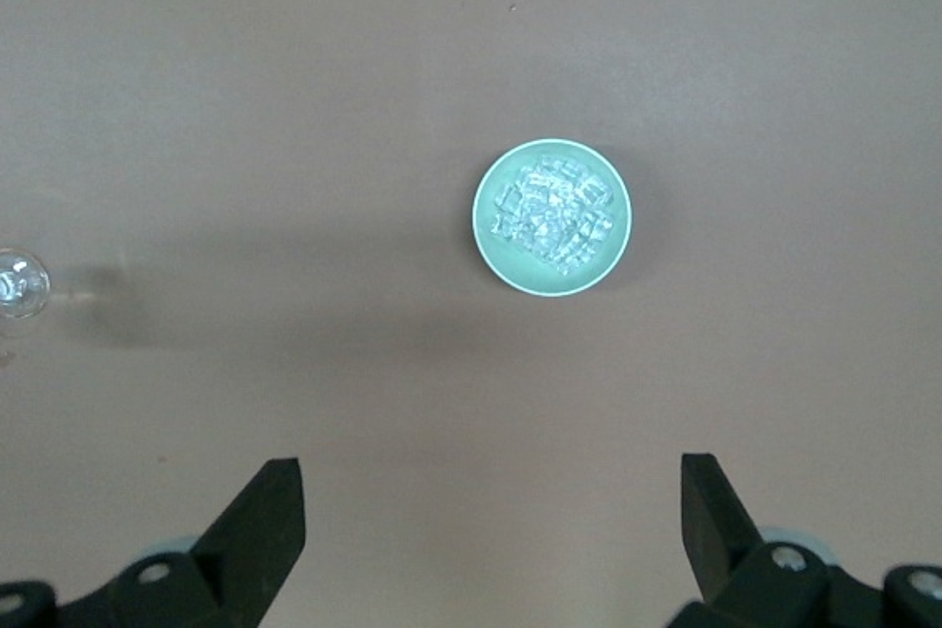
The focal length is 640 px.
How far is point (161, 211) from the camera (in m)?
0.604
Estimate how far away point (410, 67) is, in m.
0.579
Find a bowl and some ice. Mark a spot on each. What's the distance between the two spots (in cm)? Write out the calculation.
Bowl: pixel (488, 241), depth: about 56.8 cm
Ice: pixel (554, 216), depth: about 57.0 cm
Gap in the image plane: about 6.3 cm
Depth gap = 57.0 - 56.8 = 0.2 cm
Total distance = sqrt(gap in the image plane^2 + depth gap^2) = sqrt(6.3^2 + 0.2^2) = 6.3 cm
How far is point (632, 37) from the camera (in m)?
0.571
